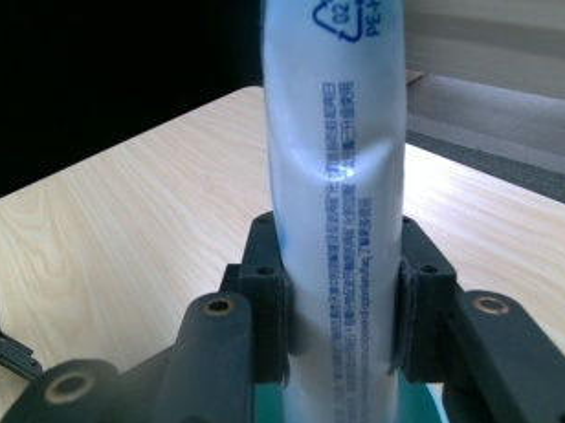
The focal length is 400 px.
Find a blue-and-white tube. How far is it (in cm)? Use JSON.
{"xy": [334, 68], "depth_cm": 6.4}
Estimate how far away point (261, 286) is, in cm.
7.7
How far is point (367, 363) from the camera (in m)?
0.083
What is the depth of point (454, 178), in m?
0.371
